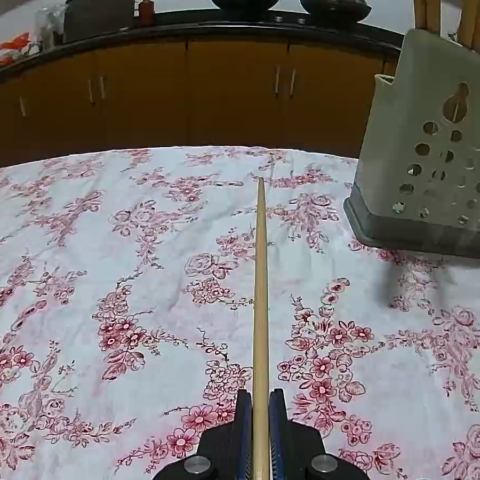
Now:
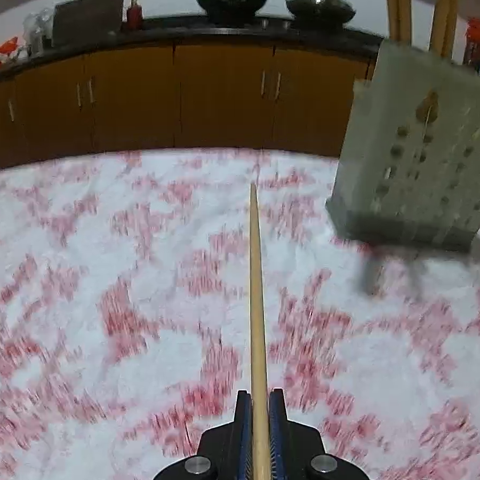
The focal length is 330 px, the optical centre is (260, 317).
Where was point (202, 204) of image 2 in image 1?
[211, 203]
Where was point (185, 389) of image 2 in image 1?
[186, 413]
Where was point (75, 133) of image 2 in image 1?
[86, 129]
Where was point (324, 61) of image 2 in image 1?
[339, 58]
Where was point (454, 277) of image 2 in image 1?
[479, 287]
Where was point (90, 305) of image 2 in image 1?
[87, 314]
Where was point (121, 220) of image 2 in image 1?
[123, 219]
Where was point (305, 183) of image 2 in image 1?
[322, 182]
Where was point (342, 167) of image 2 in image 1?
[361, 166]
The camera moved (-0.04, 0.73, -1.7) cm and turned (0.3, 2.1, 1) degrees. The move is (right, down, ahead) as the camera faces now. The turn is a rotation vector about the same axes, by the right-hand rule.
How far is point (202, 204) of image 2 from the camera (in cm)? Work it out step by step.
In image 1: (211, 203)
Lens distortion: too large to triangulate
Estimated depth: about 24.4 cm
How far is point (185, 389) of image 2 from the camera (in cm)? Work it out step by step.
In image 1: (186, 413)
Lens distortion: too large to triangulate
Estimated depth: about 14.4 cm
